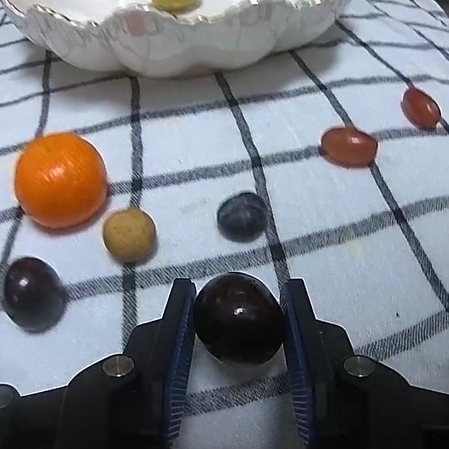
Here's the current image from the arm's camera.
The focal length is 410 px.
Using the usual image convention with the origin at the top-left corner, which has a smaller row index: the small dusky blue fruit seen at (243, 214) or the dark plum?
=> the small dusky blue fruit
Which of the small dusky blue fruit seen at (243, 214) or the small tan round fruit seen at (129, 236) could be slid left, as the camera sees it, without getting any closer to the other?
=> the small tan round fruit
If I want to set a napkin beside the small tan round fruit seen at (129, 236) on the side away from the dark plum, which side of the small tan round fruit seen at (129, 236) is that in the image, left or right?
=> left
If the only one of the small tan round fruit seen at (129, 236) and the dark plum left unmoved is the one nearest the lens, is the dark plum left unmoved?
=> yes
Before grasping, the arm should get the white scalloped bowl seen at (85, 30) into the image centre. Should the camera yaw right or left?
=> left
In a depth visualization where nearer surfaces are drawn brighter, which would appear darker, the small tan round fruit seen at (129, 236) or the dark plum?
=> the small tan round fruit
